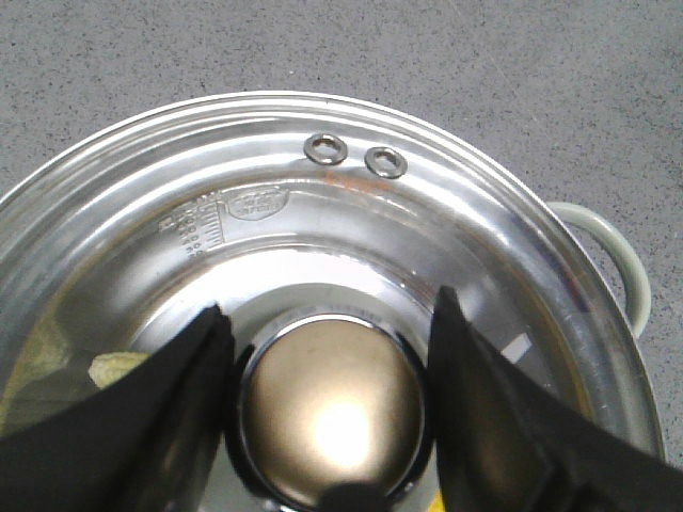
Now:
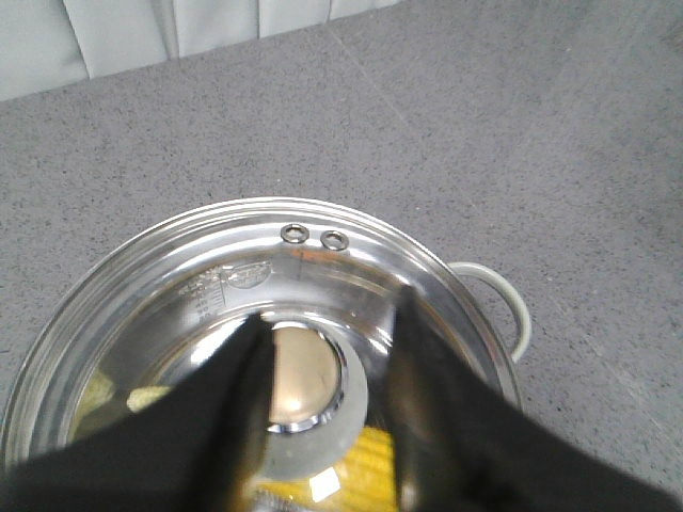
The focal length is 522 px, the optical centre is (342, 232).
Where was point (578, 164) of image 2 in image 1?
[663, 74]
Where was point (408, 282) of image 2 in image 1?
[488, 229]
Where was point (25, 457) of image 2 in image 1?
out of view
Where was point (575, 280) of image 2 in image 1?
[653, 219]
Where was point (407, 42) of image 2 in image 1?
out of view
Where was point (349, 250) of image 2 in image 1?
[407, 178]
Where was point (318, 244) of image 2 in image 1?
[361, 167]
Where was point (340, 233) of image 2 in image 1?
[395, 151]
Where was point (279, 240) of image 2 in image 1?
[301, 158]
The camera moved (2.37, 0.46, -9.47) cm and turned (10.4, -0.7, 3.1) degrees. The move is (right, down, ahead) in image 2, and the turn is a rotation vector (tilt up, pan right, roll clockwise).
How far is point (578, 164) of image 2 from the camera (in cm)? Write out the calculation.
In image 1: (663, 74)
Lens distortion: small
Without the rotation = (663, 74) rotated by (-10.4, 0.7, -3.1) degrees = (653, 156)
Parallax in x = 653 - 578 = 75 px
Pixels from centre = 653 - 342 = 311 px
Depth = (focal length * move right - pixels from centre * move ahead) / parallax = (522 * 2.37 - 311 * (-9.47)) / 75 = (1237.14 - (-2945.17)) / 75 = 4182.31 / 75 = 55.8 cm
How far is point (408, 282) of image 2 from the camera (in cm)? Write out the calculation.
In image 1: (488, 229)
Lens distortion: small
Without the rotation = (488, 229) rotated by (-10.4, 0.7, -3.1) degrees = (499, 317)
Parallax in x = 499 - 408 = 91 px
Pixels from centre = 499 - 342 = 157 px
Depth = (focal length * move right - pixels from centre * move ahead) / parallax = (522 * 2.37 - 157 * (-9.47)) / 91 = (1237.14 - (-1486.79)) / 91 = 2723.93 / 91 = 29.9 cm
